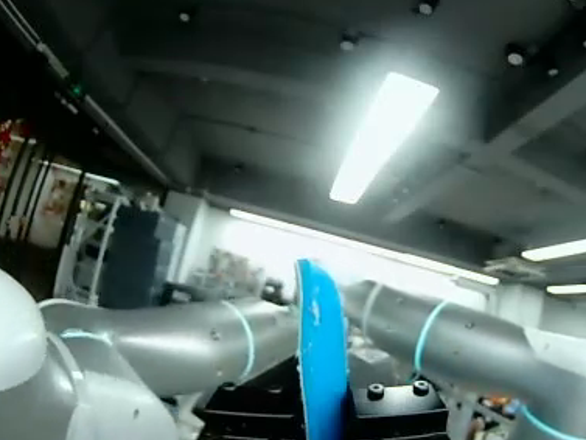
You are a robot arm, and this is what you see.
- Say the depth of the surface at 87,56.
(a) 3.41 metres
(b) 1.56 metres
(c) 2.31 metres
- c
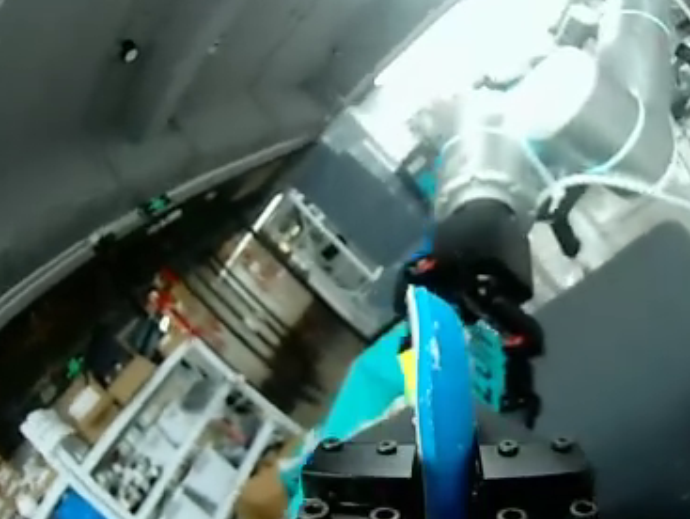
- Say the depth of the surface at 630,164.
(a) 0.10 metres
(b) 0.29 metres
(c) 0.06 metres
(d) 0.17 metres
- b
